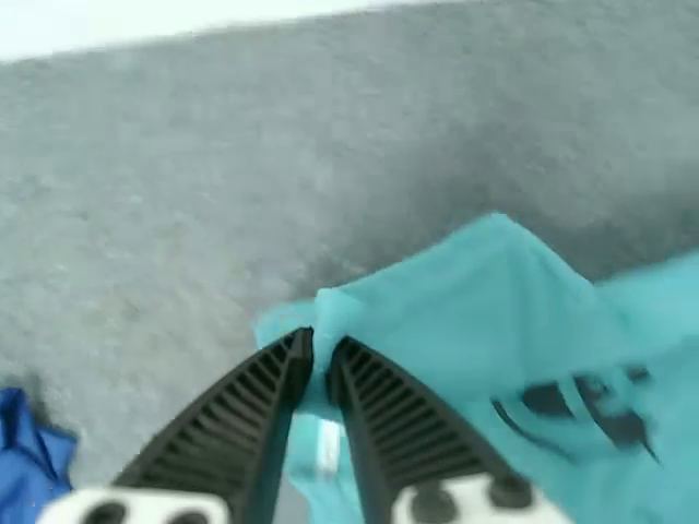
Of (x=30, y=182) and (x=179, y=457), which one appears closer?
(x=179, y=457)

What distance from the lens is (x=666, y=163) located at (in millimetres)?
295

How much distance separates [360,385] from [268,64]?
274 mm

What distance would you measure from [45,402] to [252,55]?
0.25 meters

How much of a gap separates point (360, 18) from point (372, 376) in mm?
290

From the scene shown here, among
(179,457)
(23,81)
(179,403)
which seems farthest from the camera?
(23,81)

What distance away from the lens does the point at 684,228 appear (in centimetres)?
28.6

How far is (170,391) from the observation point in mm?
290

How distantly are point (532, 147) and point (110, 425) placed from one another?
30.1cm

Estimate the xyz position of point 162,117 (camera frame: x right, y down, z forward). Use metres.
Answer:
(-0.122, -0.096, 0.325)

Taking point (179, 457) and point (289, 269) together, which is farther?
point (289, 269)

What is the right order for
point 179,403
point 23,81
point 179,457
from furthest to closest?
1. point 23,81
2. point 179,403
3. point 179,457

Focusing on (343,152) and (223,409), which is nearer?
(223,409)

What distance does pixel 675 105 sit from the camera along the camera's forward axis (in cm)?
30.2

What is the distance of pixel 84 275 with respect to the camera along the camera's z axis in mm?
308

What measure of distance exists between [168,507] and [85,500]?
0.01m

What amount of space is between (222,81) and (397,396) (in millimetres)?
284

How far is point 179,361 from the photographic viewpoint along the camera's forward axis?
0.960ft

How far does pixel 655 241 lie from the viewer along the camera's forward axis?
286 mm

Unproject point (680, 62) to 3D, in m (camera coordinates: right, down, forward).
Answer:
(0.209, -0.126, 0.308)

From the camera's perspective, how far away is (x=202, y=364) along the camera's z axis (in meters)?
0.29

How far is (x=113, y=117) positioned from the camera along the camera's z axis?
327mm

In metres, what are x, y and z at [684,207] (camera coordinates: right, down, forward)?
(0.197, -0.032, 0.289)
